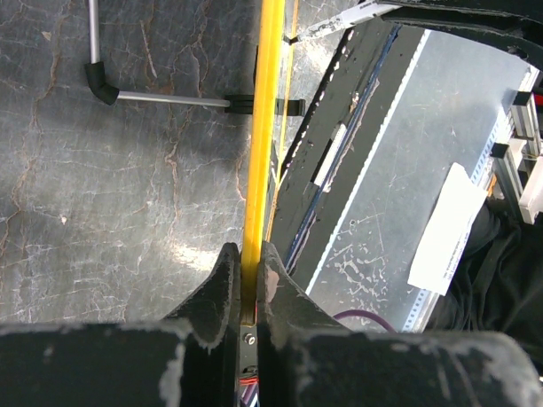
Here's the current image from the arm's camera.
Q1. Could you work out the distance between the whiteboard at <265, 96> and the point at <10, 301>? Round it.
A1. Approx. 22 cm.

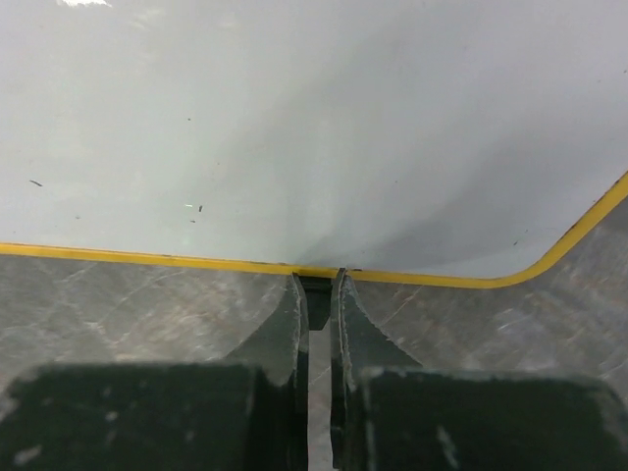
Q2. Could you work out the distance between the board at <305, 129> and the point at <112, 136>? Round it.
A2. Approx. 6 cm.

